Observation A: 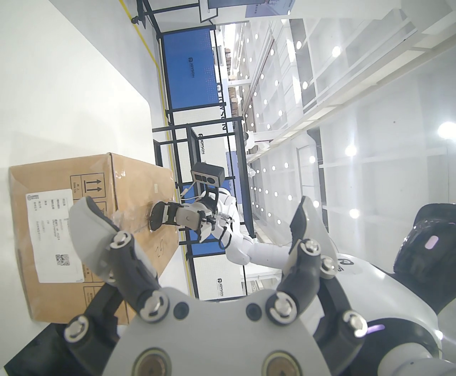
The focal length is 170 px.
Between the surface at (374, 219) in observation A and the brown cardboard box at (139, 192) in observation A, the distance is 5.3 m.
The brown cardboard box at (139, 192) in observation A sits 0.3 m from the camera.
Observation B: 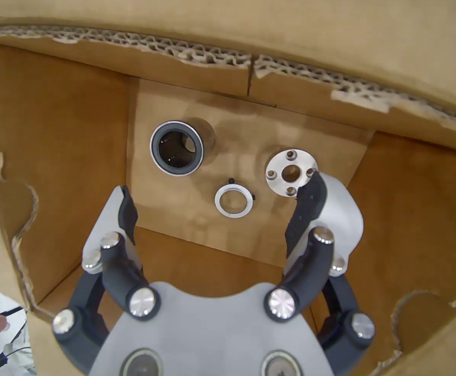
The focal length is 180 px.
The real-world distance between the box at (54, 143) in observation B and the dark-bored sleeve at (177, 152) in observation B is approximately 0.1 m.
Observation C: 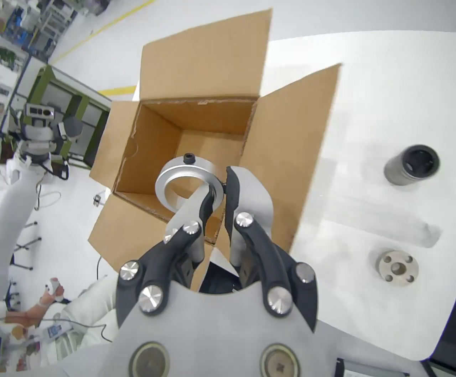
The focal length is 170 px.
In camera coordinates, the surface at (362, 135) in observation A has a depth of 3.9 m.
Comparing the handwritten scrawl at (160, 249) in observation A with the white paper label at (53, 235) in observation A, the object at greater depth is the handwritten scrawl.
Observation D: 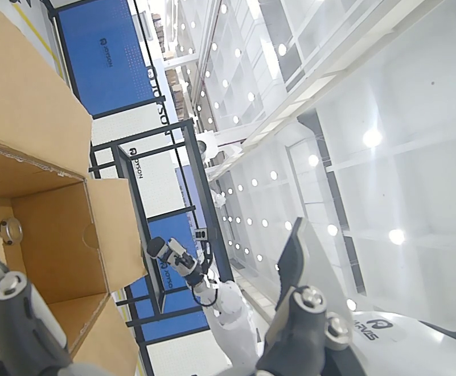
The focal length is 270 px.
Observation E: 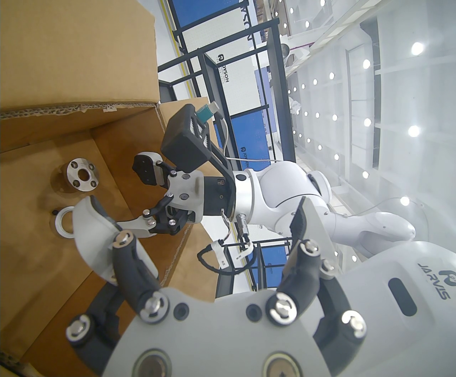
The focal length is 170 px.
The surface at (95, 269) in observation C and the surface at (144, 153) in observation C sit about 1.8 m from each other.
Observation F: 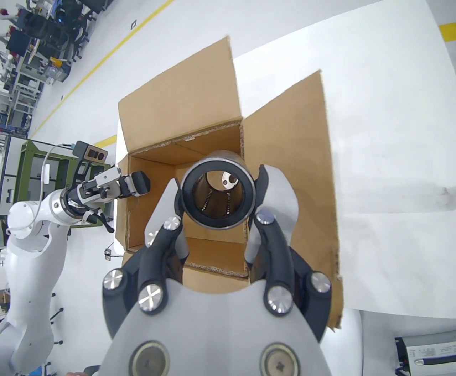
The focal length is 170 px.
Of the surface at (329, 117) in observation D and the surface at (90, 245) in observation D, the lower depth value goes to the surface at (90, 245) in observation D.
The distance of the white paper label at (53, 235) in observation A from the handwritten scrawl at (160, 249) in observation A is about 0.2 m.
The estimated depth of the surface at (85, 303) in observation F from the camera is 1.9 m.
